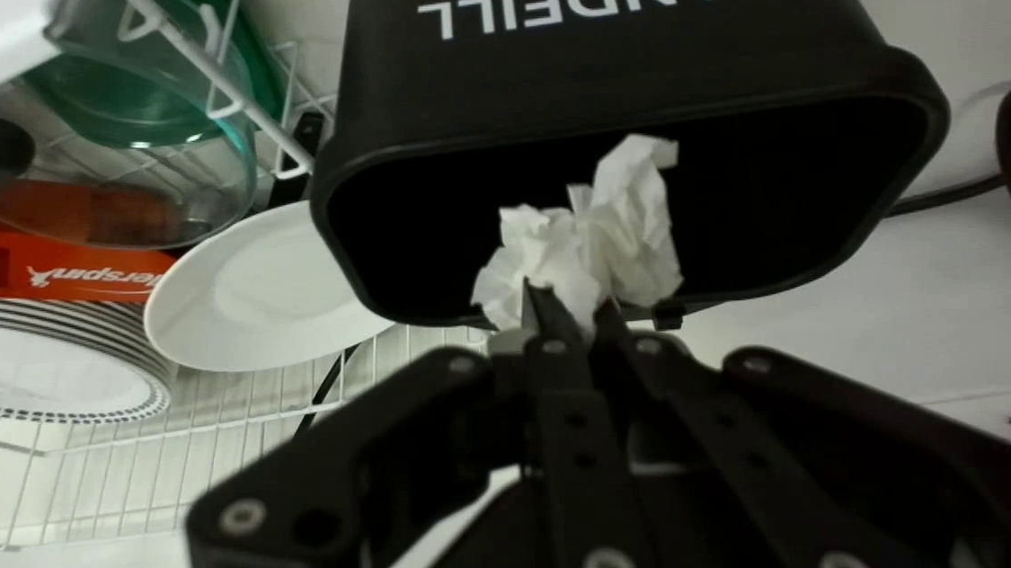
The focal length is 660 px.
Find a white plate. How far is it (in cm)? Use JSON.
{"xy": [253, 308], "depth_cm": 50.7}
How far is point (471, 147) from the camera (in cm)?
17.8
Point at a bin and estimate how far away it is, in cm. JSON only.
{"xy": [554, 36], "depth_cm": 19.6}
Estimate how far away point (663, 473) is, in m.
0.097
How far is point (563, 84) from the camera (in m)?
0.182
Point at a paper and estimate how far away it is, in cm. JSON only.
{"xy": [593, 252], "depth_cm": 16.0}
